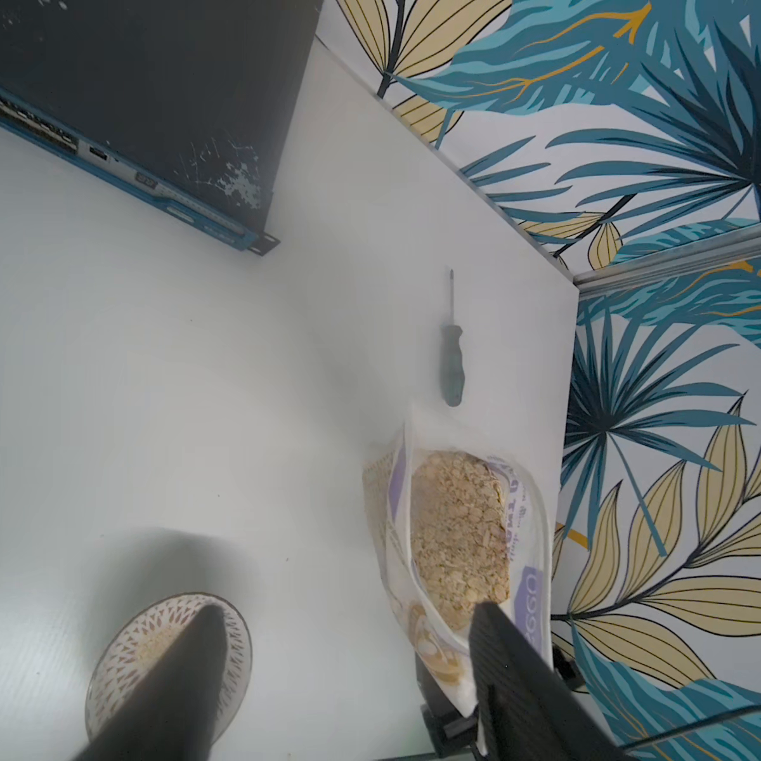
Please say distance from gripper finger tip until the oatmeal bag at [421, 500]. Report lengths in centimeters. approximately 10.5 centimetres
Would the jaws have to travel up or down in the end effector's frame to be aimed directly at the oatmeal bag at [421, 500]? down
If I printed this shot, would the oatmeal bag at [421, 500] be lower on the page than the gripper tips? no
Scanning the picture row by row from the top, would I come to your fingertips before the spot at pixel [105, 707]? yes
